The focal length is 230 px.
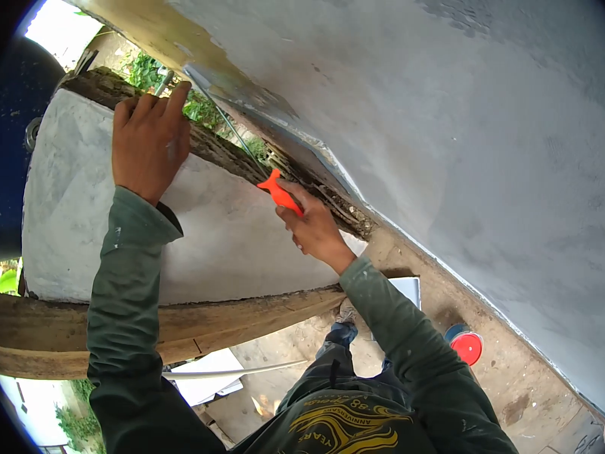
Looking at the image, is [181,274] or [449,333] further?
[449,333]

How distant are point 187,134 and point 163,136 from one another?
4.4cm

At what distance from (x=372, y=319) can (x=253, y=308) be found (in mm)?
373

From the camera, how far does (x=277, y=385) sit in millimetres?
1261

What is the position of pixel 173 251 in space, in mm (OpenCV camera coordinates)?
(-219, 40, 350)

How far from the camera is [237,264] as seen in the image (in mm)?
505

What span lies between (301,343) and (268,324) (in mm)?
827

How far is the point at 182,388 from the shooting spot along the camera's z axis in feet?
3.909

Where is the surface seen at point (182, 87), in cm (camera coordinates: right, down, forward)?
(-13.8, -15.5, 20.2)

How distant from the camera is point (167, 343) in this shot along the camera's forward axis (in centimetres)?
31.9

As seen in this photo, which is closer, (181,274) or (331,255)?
(331,255)

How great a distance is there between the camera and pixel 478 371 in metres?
0.819

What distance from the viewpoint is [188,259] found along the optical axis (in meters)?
0.387

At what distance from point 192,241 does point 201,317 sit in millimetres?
171

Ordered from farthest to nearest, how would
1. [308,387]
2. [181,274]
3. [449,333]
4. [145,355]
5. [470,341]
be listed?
[449,333]
[470,341]
[308,387]
[181,274]
[145,355]

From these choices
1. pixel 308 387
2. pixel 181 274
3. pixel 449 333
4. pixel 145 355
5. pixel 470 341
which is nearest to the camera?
pixel 145 355

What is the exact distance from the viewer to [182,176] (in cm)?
29.6

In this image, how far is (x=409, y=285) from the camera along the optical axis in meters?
1.072

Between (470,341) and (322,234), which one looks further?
(470,341)

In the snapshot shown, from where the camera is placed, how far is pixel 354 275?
0.319 meters

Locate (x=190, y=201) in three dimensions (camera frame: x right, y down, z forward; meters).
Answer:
(-0.175, -0.039, 0.332)

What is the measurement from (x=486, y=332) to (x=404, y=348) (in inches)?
43.72

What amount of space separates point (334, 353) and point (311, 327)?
0.544 metres
